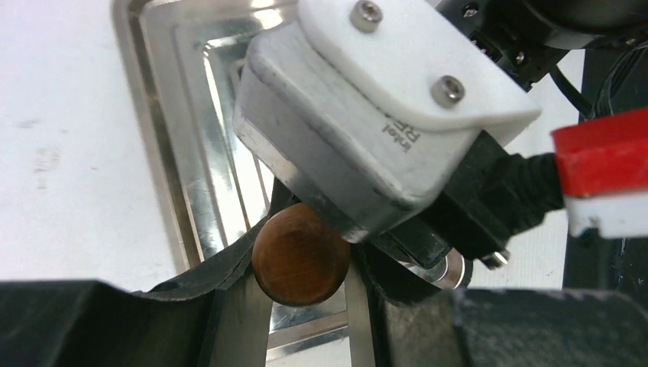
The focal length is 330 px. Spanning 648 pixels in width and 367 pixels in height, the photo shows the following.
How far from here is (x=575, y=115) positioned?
1.114 ft

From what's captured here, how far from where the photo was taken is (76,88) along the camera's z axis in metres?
0.28

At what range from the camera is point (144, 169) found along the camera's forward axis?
0.29 metres

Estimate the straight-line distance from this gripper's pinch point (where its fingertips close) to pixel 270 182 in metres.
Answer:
0.16

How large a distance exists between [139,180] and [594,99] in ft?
1.50

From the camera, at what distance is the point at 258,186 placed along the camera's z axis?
299mm

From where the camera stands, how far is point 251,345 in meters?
0.08

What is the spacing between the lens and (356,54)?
0.05 meters

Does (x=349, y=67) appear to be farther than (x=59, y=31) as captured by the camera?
No

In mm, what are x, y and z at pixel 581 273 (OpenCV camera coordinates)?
(268, 88, 337)

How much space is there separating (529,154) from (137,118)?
1.235 feet

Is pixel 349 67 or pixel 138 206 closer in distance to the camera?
pixel 349 67

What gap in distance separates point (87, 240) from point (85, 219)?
0.02 metres

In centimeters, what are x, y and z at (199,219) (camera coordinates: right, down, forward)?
(-10.9, 2.8, 29.2)

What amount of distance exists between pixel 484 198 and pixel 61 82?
347 millimetres

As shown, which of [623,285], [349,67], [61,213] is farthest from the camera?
[623,285]

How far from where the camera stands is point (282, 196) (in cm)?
15.7

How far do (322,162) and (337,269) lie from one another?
0.06 meters

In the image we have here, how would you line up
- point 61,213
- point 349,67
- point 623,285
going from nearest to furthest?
point 349,67 < point 61,213 < point 623,285

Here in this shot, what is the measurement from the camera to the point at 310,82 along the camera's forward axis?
4.9cm

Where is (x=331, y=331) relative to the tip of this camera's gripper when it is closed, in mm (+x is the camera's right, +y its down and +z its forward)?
(13, 116, 155)

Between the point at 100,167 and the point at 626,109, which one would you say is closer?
the point at 100,167

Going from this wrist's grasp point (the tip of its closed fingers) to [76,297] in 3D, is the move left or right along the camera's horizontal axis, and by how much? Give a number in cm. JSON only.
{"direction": "left", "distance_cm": 2.0}

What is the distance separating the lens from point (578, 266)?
337 millimetres

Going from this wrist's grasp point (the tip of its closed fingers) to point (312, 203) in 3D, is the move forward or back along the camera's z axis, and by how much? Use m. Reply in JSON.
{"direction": "back", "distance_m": 0.086}

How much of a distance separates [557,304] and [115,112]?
333mm

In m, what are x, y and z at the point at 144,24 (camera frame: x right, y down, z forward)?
(-0.156, -0.144, 0.288)
